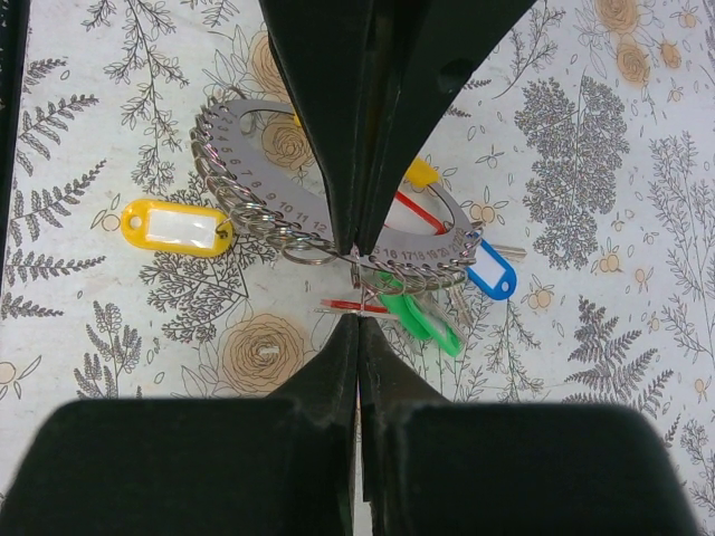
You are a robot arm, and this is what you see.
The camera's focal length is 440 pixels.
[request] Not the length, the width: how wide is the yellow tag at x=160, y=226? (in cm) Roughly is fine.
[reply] 2 cm
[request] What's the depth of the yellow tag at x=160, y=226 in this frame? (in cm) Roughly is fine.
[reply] 19 cm
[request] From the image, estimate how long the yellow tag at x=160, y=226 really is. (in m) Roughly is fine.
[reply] 0.05 m
